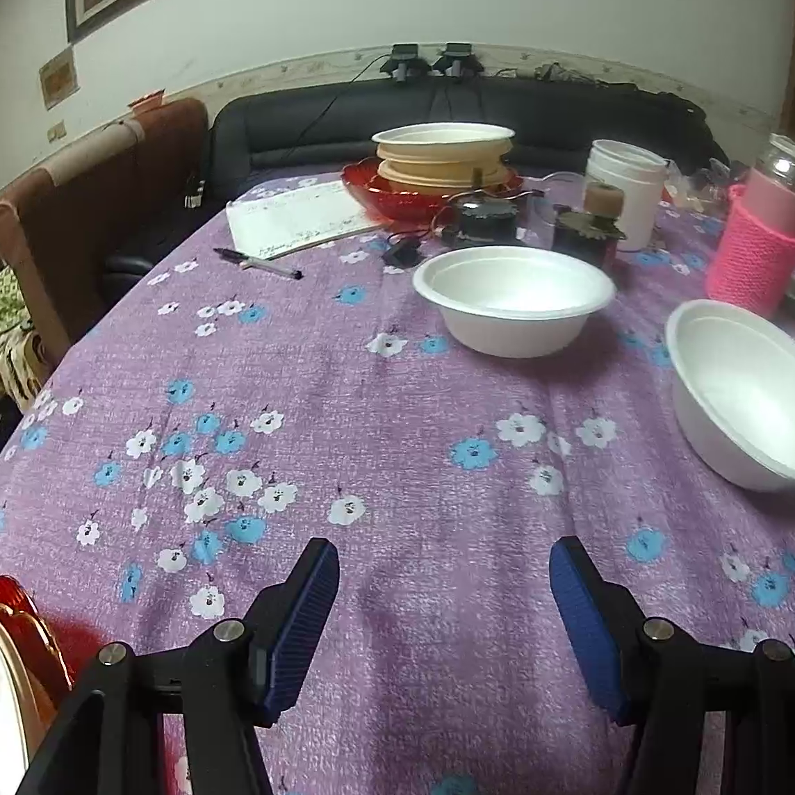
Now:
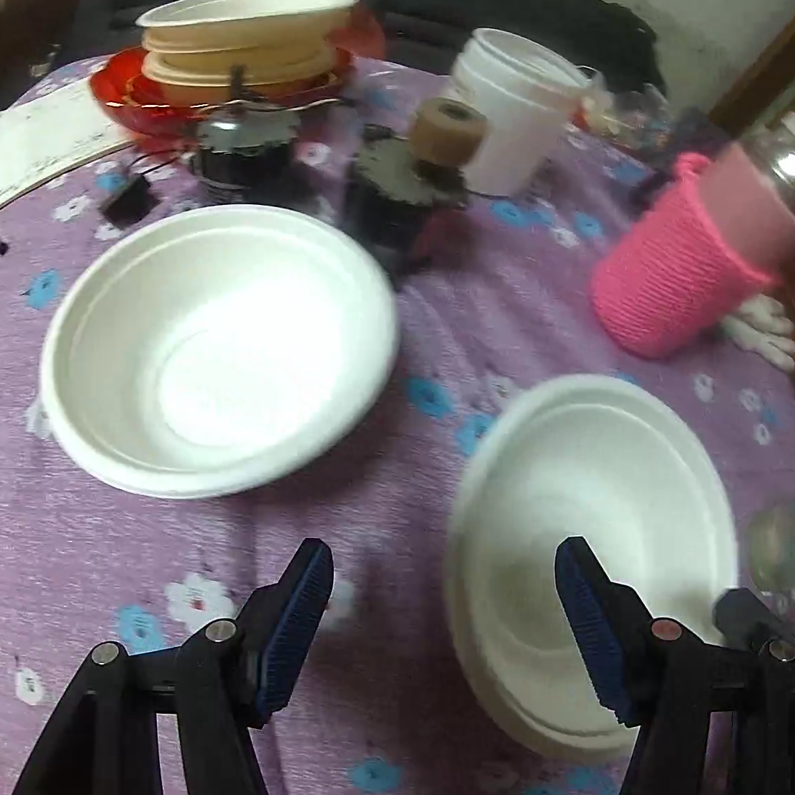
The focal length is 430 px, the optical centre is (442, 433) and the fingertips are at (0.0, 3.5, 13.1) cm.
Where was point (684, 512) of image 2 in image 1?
out of view
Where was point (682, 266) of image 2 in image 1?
[749, 250]
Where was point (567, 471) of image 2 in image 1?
[720, 370]
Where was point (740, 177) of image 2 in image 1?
[761, 186]
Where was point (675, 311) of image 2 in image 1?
[757, 282]
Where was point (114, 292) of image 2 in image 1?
[439, 280]
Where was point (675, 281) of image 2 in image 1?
[749, 262]
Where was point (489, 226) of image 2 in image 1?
[635, 264]
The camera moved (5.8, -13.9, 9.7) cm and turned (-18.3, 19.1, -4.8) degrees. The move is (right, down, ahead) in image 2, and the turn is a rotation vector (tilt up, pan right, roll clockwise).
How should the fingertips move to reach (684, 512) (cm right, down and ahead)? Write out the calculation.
Same point in image 1: out of view, so can't triangulate
Depth by eye ≈ 18.3 cm
Right of the camera ≈ 11.8 cm
Down from the camera ≈ 3.9 cm
From the fingertips = (right, down, depth) − fingertips = (11.8, 3.9, 18.3) − (0.0, 3.5, 13.1) = (11.8, 0.4, 5.2) cm
Between the fingers? no
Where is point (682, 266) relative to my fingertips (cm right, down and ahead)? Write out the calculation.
Same point in image 1: (749, 250)
Lens distortion: too large to triangulate
Depth by eye ≈ 18.9 cm
Right of the camera ≈ 12.7 cm
Down from the camera ≈ -8.8 cm
From the fingertips = (right, down, depth) − fingertips = (12.7, -8.8, 18.9) − (0.0, 3.5, 13.1) = (12.7, -12.3, 5.8) cm
Between the fingers? no
